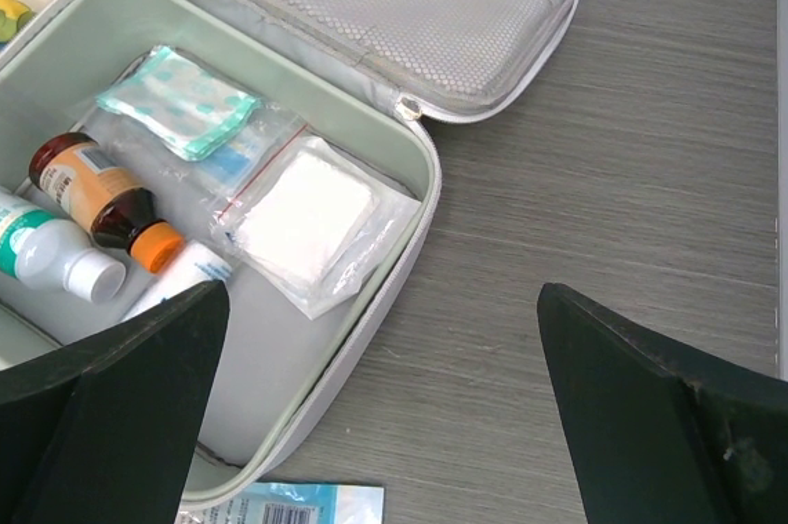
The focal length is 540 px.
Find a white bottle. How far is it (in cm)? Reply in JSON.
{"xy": [2, 229], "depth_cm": 31.0}
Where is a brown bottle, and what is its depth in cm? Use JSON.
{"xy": [100, 195], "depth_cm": 31.6}
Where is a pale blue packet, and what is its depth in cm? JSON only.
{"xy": [189, 106], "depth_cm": 35.5}
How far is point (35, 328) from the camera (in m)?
0.335
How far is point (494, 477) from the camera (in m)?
0.319
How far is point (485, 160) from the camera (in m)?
0.377
